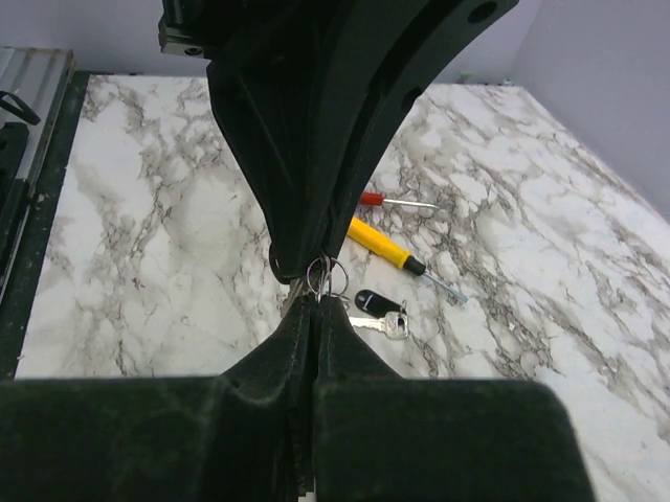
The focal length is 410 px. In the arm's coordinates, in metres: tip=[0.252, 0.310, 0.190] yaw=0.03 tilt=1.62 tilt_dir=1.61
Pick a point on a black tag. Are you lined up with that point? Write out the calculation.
Black tag: at (371, 302)
Going straight down, the gripper lands at: (282, 459)
Gap right in the picture ~ 0.066 m
Gap up in the picture ~ 0.132 m
Picture right, in the arm's axes = (cos(yaw), sin(yaw)) = (cos(0.03), sin(0.03)) = (1.000, 0.030)
Picture up, in the arm's axes = (-sin(yaw), cos(yaw)) = (-0.030, 1.000)
Move = gap right * picture right + gap up * picture up = 0.066 * (1.000, 0.030) + 0.132 * (-0.030, 1.000) = (0.062, 0.134) m
Target = tip + move = (0.252, 0.310) + (0.062, 0.134) = (0.314, 0.444) m
Length of the move = sqrt(0.062**2 + 0.134**2) = 0.148 m
Lined up (within 0.02 m)? 0.148 >= 0.02, so no
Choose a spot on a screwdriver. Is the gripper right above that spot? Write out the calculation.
Screwdriver: at (361, 232)
Going straight down, the gripper lands at: (282, 459)
Gap right in the picture ~ 0.058 m
Gap up in the picture ~ 0.207 m
Picture right, in the arm's axes = (cos(yaw), sin(yaw)) = (cos(0.03), sin(0.03)) = (1.000, 0.030)
Picture up, in the arm's axes = (-sin(yaw), cos(yaw)) = (-0.030, 1.000)
Move = gap right * picture right + gap up * picture up = 0.058 * (1.000, 0.030) + 0.207 * (-0.030, 1.000) = (0.052, 0.209) m
Target = tip + move = (0.252, 0.310) + (0.052, 0.209) = (0.304, 0.519) m
Length of the move = sqrt(0.052**2 + 0.209**2) = 0.215 m
Lined up (within 0.02 m)? 0.215 >= 0.02, so no
